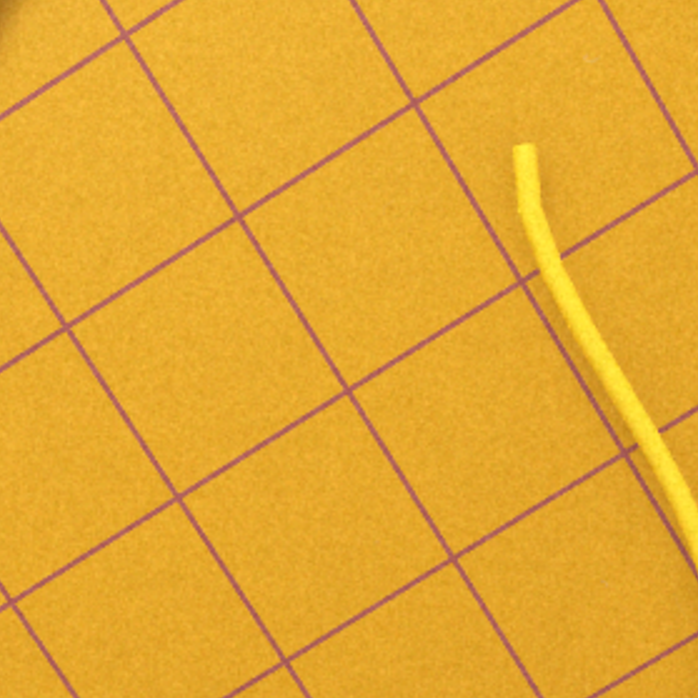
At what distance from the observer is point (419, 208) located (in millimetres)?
260

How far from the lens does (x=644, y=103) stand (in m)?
0.263

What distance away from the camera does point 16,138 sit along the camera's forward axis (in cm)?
25.4

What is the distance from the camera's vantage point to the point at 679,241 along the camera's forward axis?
264mm

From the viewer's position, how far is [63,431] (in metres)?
0.256
